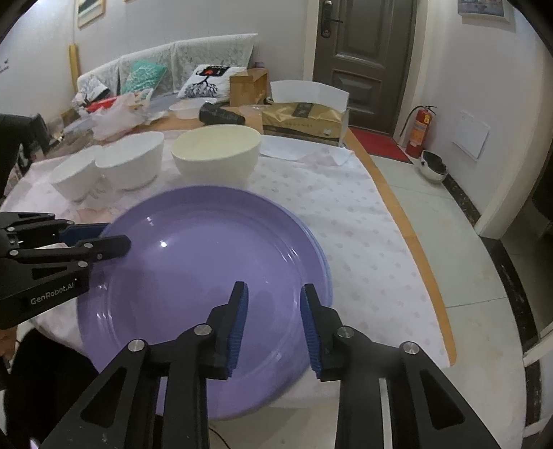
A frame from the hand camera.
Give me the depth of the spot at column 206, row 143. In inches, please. Around 12in.
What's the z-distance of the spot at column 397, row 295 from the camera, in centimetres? Around 19cm.
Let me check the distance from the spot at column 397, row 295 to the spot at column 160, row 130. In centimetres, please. Around 60cm.
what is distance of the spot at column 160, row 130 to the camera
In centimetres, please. Around 48cm.
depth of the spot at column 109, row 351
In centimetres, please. Around 11cm.
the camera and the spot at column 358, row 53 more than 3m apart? Nope.
